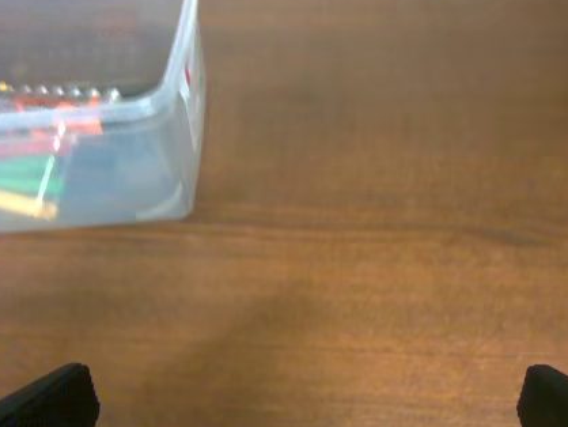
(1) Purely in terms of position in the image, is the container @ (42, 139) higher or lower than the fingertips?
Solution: The container @ (42, 139) is higher in the image.
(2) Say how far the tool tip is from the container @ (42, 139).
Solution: I'd put it at 205 millimetres.
